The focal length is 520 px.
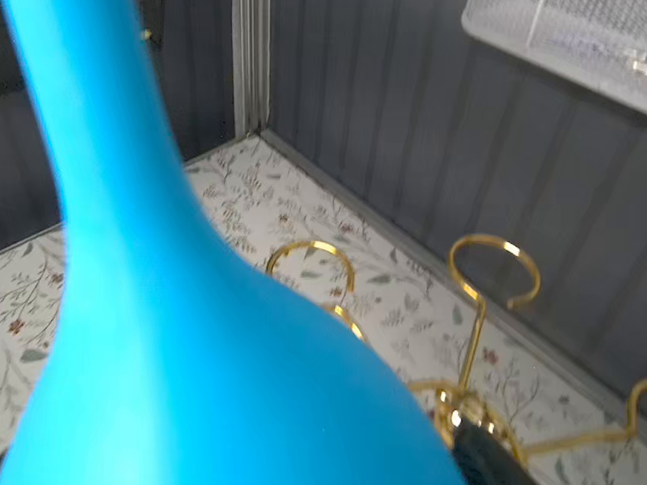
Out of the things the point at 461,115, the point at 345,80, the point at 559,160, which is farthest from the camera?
the point at 345,80

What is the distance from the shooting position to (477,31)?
0.416 metres

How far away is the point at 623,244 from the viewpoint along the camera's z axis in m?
0.561

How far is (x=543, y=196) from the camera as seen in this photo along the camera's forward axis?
0.599 m

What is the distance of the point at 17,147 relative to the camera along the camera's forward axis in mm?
660

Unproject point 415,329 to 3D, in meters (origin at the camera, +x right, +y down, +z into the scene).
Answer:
(0.106, 0.093, 0.660)

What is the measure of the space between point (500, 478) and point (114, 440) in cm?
5.3

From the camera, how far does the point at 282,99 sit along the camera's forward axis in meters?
0.881

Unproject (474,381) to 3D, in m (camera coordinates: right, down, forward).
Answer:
(0.162, 0.139, 0.623)

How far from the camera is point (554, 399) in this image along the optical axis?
61.8cm

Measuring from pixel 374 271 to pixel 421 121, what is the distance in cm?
19.6

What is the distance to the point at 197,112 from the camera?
0.848 m

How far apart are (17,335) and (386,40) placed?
56.9 cm

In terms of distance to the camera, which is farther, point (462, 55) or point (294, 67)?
point (294, 67)

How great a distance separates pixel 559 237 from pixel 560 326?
0.365 ft

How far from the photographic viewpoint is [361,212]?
789mm

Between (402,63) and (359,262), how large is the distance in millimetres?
254

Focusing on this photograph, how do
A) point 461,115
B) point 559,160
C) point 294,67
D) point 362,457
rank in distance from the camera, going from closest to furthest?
1. point 362,457
2. point 559,160
3. point 461,115
4. point 294,67

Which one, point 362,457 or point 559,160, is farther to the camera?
point 559,160

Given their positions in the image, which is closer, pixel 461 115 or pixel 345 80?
pixel 461 115

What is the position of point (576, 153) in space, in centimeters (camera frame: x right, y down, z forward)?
(25.2, -8.8, 54.9)

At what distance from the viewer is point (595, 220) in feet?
1.870
